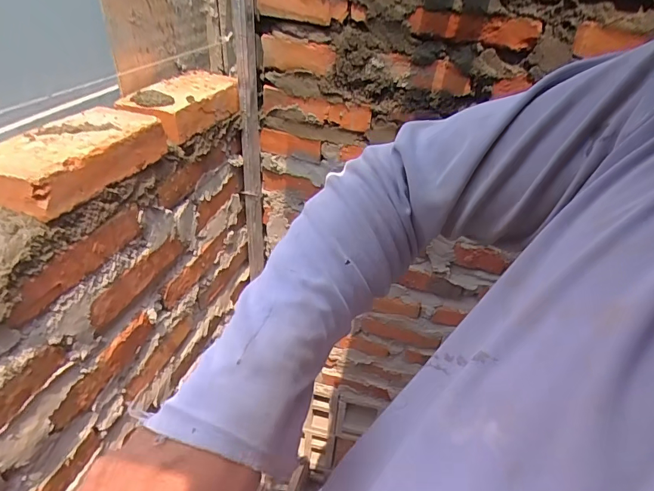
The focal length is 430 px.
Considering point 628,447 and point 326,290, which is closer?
point 628,447

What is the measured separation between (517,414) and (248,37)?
23.79 inches

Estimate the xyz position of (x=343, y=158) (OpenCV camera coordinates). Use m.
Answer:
(0.029, -0.150, 0.739)

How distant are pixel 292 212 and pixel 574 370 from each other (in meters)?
0.707

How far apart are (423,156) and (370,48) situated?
41.0 centimetres

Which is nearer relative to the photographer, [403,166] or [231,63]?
[403,166]

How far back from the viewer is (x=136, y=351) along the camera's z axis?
0.608 meters

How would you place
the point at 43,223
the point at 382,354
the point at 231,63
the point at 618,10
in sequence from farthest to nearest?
the point at 382,354
the point at 231,63
the point at 618,10
the point at 43,223

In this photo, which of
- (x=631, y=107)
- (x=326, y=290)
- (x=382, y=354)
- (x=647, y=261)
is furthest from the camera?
(x=382, y=354)

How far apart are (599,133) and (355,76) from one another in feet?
1.692

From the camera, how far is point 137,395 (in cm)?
63.4

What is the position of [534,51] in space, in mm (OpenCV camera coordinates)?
(299, -279, 599)

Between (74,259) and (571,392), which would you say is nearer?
(571,392)

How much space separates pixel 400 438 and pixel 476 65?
1.876 feet

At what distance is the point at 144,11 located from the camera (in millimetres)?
597

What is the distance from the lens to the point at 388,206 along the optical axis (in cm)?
29.0

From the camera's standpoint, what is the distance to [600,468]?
14.1 cm

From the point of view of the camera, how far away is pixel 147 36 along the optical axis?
2.006 feet

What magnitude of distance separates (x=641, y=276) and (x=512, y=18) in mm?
583

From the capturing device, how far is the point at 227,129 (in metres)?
0.685

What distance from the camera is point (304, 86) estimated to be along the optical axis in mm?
680

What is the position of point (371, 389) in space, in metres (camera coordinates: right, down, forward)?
(0.113, 0.364, 1.077)

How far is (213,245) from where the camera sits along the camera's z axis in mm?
746
